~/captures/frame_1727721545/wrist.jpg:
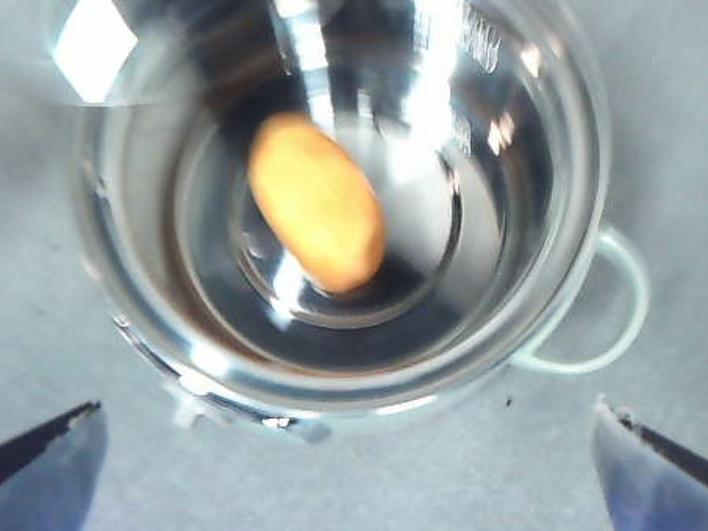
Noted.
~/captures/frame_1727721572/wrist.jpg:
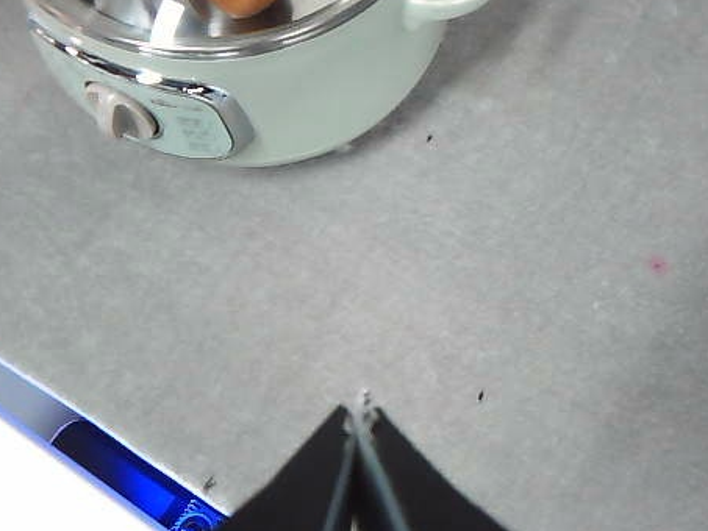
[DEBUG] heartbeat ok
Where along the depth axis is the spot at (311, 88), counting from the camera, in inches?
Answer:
14.1 in
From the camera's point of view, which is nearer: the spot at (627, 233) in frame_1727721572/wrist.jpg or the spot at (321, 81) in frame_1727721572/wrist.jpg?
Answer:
The spot at (321, 81) in frame_1727721572/wrist.jpg
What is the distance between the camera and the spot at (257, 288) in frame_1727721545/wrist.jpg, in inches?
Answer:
15.9 in
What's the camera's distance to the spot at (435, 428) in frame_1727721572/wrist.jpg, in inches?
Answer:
15.9 in
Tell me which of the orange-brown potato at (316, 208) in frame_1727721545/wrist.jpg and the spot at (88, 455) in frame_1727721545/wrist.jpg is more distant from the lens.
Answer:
The orange-brown potato at (316, 208) in frame_1727721545/wrist.jpg
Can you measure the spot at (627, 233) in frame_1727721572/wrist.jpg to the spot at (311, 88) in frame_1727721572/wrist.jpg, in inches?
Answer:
8.4 in
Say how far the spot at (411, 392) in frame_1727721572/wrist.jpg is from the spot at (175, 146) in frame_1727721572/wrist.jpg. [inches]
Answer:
7.6 in
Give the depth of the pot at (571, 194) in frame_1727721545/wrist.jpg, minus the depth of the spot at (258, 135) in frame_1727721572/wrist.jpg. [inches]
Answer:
-2.6 in
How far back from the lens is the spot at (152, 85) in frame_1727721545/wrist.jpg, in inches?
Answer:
14.2 in
